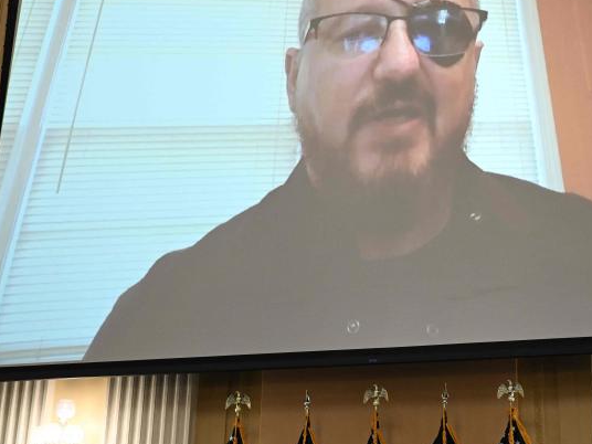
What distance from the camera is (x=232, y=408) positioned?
7.07 meters

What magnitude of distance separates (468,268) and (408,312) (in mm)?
438

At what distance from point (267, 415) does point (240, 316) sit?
72 centimetres

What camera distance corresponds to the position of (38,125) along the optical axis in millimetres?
7672

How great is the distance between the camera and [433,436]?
6611mm

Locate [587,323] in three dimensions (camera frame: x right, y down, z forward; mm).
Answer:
(1626, 565, 5996)

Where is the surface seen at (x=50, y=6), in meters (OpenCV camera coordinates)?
(-1.75, -1.54, 8.01)

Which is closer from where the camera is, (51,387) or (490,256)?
(490,256)

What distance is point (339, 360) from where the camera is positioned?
6.41 m

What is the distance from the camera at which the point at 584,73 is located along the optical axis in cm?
666

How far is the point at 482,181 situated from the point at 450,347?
1.06m

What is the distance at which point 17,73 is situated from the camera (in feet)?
25.9

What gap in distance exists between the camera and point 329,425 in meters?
6.82

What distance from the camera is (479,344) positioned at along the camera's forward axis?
20.2 ft

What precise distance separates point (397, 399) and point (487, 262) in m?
1.10

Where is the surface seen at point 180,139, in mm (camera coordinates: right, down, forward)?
(-756, -541, 7297)

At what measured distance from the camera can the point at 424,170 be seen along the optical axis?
21.9 ft

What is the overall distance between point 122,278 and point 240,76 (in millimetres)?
1546

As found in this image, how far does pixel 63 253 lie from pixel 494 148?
2879 millimetres
